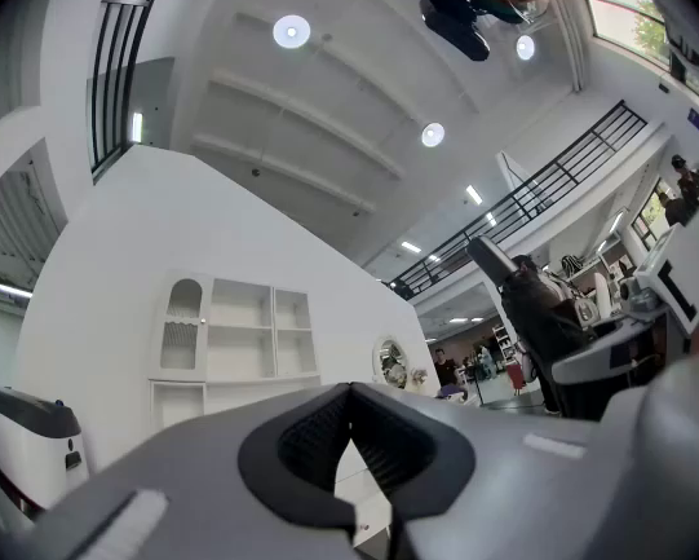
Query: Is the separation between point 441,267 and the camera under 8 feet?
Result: Nope
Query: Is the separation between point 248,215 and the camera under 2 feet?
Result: Nope
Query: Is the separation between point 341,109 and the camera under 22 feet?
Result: Yep
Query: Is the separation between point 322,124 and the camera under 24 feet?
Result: Yep
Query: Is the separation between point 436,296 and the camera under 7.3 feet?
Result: Nope
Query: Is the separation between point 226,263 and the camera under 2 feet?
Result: Nope
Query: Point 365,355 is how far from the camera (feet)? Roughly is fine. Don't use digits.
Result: Six feet
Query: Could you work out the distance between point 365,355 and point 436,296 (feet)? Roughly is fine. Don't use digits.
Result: Thirteen feet
